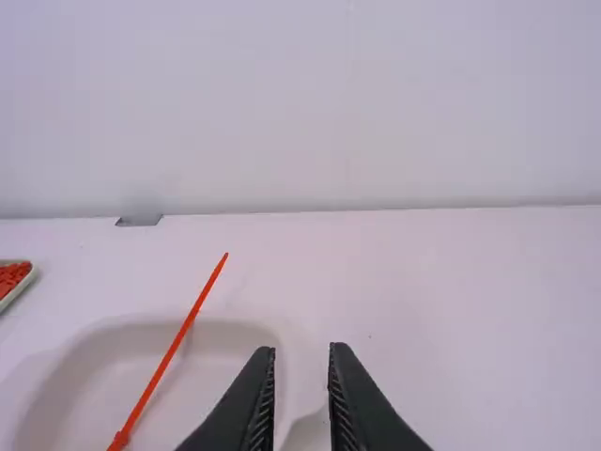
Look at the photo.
**Find the depth of the surface at (x=487, y=334). (in cm) Number only.**
35.7

**Find the depth of the surface at (x=236, y=287). (in cm) Number only.**
42.3

**Find the depth of the surface at (x=499, y=322). (in cm) Number only.**
37.0

**Find the depth of the surface at (x=275, y=282). (in cm) Number only.**
43.1

**Find the depth of the surface at (x=124, y=396). (in cm) Number only.**
30.1

**Find the depth of the surface at (x=370, y=236). (in cm) Number only.**
51.9

